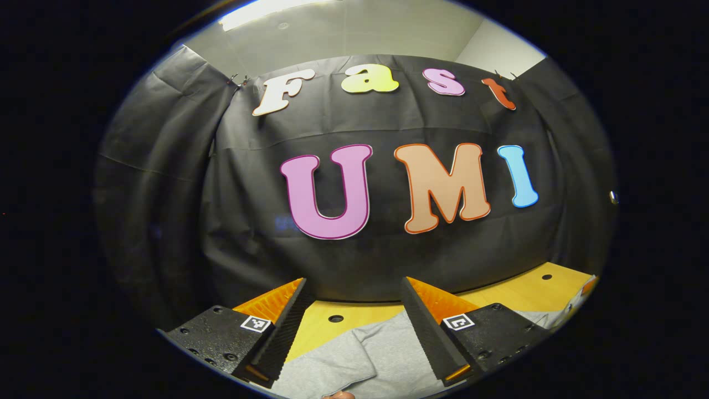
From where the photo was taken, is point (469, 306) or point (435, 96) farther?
point (435, 96)

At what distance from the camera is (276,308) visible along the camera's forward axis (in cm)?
8.7

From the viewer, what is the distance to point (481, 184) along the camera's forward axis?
1.618 feet

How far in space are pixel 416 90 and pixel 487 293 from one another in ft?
3.032

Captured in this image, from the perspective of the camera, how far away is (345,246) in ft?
1.783

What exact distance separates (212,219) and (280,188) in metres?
0.336

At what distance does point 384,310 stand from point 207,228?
766 millimetres

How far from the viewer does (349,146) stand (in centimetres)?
52.8

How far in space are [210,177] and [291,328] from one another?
76.3cm

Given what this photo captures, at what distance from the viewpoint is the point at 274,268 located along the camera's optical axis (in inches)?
23.01

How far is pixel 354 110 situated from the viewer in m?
0.576

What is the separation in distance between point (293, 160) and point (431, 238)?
1.791ft

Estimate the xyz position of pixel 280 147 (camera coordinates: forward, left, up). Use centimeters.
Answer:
(59.4, 27.7, 22.9)

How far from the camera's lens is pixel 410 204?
1.694ft

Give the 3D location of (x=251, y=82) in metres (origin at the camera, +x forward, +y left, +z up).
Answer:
(0.655, 0.590, 0.773)

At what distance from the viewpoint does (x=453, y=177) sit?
0.503 meters

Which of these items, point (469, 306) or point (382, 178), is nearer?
point (469, 306)

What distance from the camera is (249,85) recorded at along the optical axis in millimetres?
649

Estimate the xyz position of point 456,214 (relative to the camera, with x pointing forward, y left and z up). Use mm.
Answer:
(499, -326, -48)

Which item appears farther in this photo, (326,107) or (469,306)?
(326,107)

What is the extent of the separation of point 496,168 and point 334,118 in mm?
639
